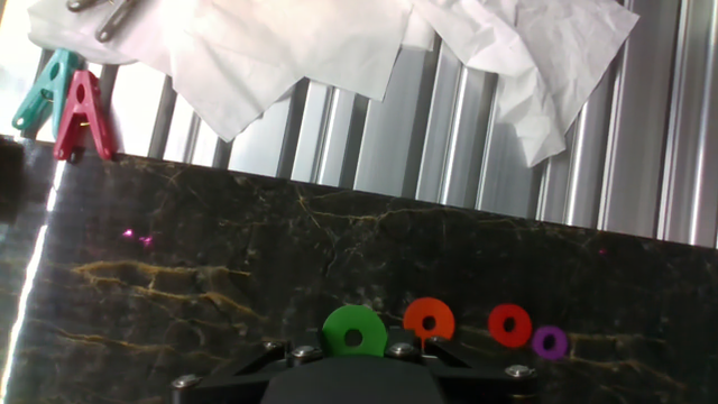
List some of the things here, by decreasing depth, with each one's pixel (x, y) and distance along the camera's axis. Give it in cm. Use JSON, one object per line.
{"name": "white tissue paper", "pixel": [419, 35], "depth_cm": 33.0}
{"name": "white tissue paper", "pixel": [549, 56], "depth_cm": 32.9}
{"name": "white tissue paper", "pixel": [353, 46], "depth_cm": 32.7}
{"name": "white tissue paper", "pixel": [141, 35], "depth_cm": 32.2}
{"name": "white tissue paper", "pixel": [229, 90], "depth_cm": 32.1}
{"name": "white tissue paper", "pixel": [53, 26], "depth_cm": 31.9}
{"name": "teal plastic clamp", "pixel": [48, 94], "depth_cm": 31.5}
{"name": "metal clothespin", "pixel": [83, 104], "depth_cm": 30.6}
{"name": "orange ring", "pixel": [422, 308], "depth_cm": 30.5}
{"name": "red ring", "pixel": [521, 334], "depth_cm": 30.5}
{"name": "purple ring", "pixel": [561, 347], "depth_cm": 30.5}

